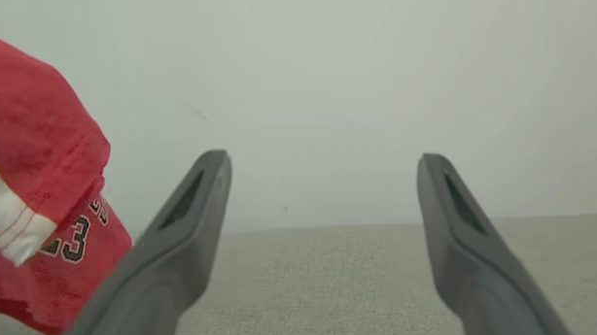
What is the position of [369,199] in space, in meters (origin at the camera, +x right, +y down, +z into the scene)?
(0.108, 0.048, 0.742)

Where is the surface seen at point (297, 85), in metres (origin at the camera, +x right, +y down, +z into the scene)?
(-0.004, -0.117, 0.683)

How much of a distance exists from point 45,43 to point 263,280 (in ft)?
1.729

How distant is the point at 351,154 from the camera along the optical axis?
0.716 m

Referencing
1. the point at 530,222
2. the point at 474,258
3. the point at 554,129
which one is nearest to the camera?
the point at 474,258

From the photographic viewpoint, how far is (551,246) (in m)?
0.425

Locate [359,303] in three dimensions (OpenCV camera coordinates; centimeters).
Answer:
(4.4, 9.9, 36.8)

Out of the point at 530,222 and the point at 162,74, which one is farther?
the point at 162,74

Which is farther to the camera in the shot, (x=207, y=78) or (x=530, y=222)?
(x=207, y=78)

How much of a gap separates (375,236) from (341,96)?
0.273m

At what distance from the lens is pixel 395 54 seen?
2.132 feet

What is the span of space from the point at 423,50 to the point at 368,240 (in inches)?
12.32

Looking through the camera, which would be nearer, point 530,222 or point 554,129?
point 530,222

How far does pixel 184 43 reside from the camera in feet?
2.225

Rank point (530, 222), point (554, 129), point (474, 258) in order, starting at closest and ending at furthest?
point (474, 258)
point (530, 222)
point (554, 129)

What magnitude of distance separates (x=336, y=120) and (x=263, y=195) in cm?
16.8

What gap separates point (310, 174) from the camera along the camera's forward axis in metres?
0.735

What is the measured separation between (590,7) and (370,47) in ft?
0.985

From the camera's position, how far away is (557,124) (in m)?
0.662

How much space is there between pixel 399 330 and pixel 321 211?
16.72 inches

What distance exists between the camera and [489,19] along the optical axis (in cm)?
61.6

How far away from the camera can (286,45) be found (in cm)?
66.2

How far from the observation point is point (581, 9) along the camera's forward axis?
596 millimetres
